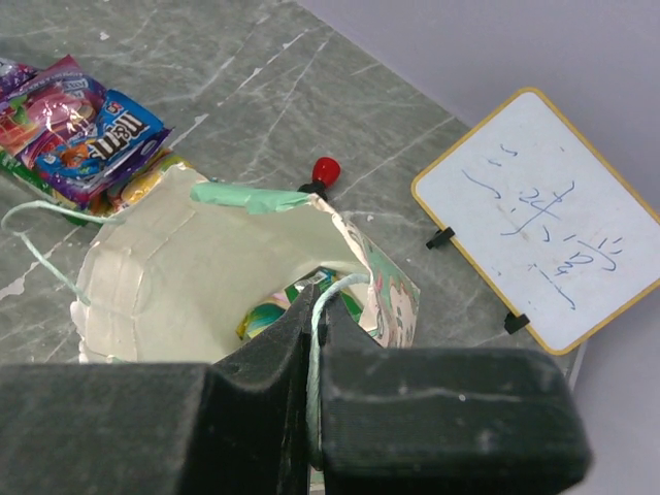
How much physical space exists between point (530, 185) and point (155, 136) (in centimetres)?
46.3

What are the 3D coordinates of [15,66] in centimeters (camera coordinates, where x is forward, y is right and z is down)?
(45.1, -36.2, -20.0)

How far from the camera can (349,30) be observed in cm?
65.7

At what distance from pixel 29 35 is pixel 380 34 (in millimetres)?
483

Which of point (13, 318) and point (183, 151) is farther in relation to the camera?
point (183, 151)

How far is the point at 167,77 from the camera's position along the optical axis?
0.548m

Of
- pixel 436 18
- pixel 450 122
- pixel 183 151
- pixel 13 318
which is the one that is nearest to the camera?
pixel 13 318

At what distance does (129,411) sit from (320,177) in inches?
19.62

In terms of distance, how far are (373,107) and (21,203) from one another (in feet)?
1.554

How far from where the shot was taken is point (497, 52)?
55.4 centimetres

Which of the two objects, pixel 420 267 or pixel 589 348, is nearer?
pixel 420 267

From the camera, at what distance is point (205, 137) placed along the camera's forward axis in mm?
530

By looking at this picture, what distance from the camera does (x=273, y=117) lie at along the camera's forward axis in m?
0.569

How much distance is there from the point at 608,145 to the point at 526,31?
0.200 meters

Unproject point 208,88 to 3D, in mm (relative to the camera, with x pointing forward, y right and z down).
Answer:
(559, -179, -217)

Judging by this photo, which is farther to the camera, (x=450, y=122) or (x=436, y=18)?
(x=450, y=122)

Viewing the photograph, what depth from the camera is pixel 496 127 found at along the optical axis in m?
0.532

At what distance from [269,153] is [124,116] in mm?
180

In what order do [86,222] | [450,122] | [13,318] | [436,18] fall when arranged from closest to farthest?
[13,318] < [86,222] < [436,18] < [450,122]

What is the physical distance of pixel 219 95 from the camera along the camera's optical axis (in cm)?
55.9

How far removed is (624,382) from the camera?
1.693ft

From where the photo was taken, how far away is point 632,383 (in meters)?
0.506

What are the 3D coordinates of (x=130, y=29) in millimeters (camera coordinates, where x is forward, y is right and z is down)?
(560, -290, -301)
